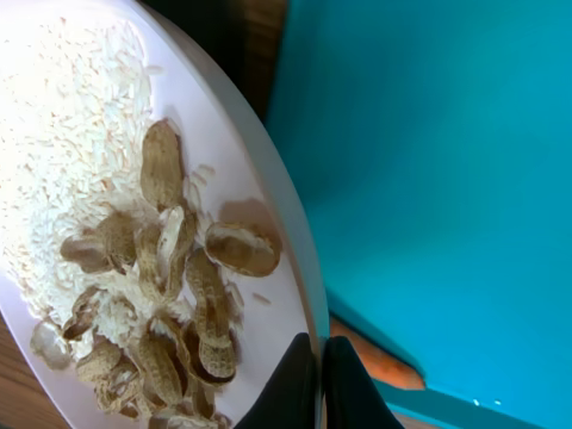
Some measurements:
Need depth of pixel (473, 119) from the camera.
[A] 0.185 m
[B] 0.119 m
[A]
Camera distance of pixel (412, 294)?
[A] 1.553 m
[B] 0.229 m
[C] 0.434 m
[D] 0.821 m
[B]
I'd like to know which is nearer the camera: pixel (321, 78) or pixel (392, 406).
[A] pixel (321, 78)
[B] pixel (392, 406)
[A]
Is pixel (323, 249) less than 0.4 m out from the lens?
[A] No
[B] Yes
[B]
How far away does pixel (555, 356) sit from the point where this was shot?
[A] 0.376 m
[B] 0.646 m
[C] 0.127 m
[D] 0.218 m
[D]
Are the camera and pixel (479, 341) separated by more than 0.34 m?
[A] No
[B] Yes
[A]
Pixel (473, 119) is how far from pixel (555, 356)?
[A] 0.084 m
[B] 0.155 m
[B]
